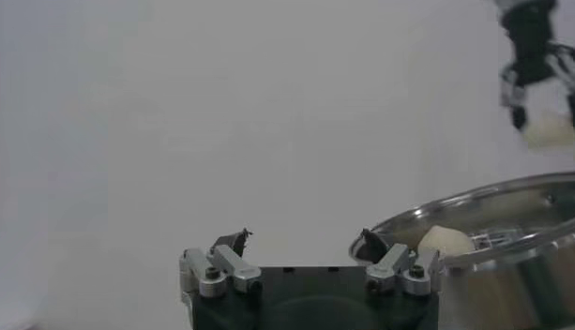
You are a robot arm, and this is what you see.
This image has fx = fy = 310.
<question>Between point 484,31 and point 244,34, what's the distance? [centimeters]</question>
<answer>Close to 55.8 cm.</answer>
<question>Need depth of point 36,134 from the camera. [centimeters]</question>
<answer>Depth: 65.8 cm.</answer>
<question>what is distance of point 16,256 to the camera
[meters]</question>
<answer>Somewhere near 0.651 m.</answer>
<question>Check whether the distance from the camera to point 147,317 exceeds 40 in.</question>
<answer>No.</answer>
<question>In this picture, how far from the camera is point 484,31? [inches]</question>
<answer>Somewhere near 28.0 in.</answer>
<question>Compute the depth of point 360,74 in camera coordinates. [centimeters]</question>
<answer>Depth: 69.2 cm.</answer>
